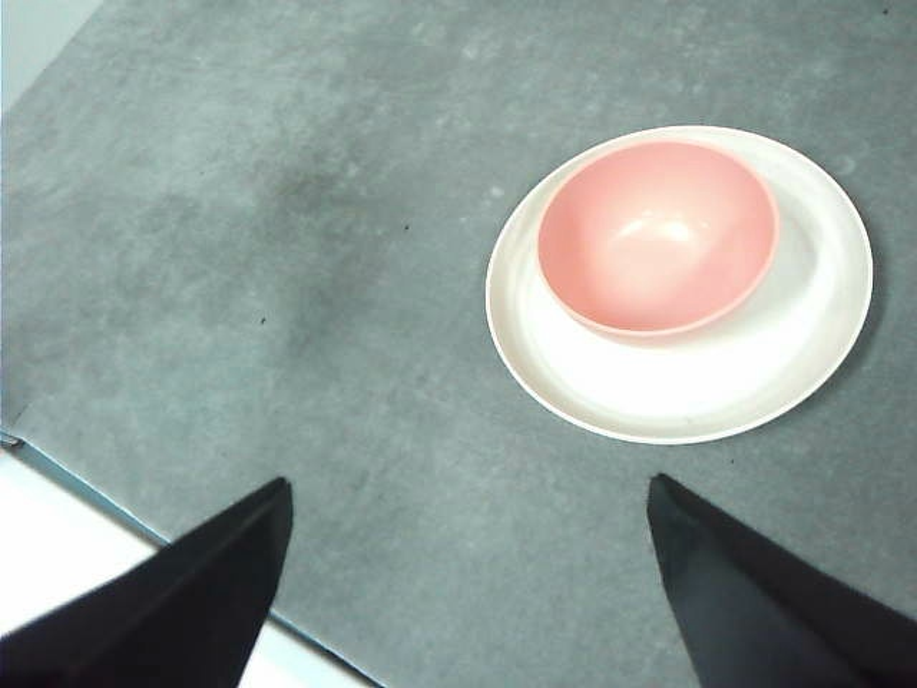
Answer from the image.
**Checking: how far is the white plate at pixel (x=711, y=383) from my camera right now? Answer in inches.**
about 13.4 in

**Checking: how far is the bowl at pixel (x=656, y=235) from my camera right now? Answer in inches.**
about 15.5 in

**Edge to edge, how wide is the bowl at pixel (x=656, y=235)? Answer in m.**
about 0.121 m

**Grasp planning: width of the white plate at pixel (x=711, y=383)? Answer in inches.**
about 7.9 in

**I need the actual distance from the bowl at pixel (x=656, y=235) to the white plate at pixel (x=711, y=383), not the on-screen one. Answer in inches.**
about 4.0 in

